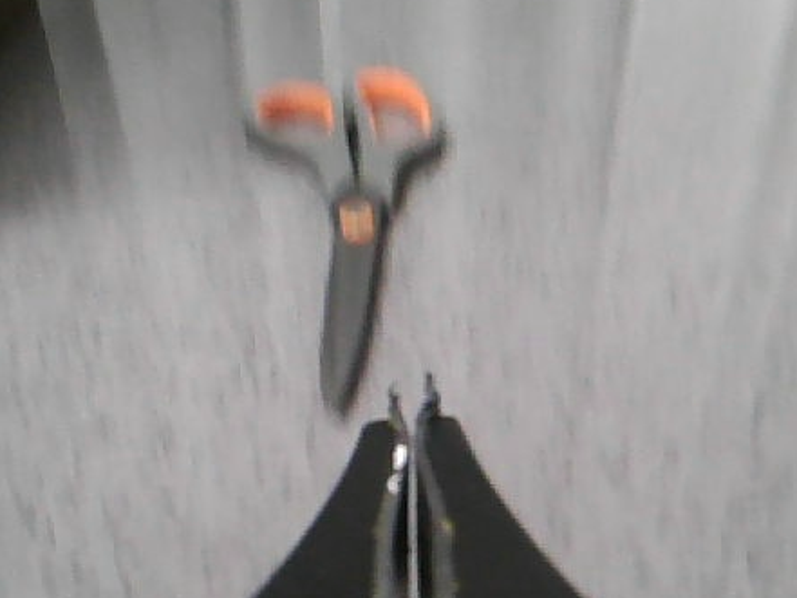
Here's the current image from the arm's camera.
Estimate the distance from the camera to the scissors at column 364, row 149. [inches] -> 12.9 inches
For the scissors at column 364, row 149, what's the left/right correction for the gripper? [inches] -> left by 0.6 inches
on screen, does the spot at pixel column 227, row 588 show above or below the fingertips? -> below
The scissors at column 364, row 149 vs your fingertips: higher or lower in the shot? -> higher
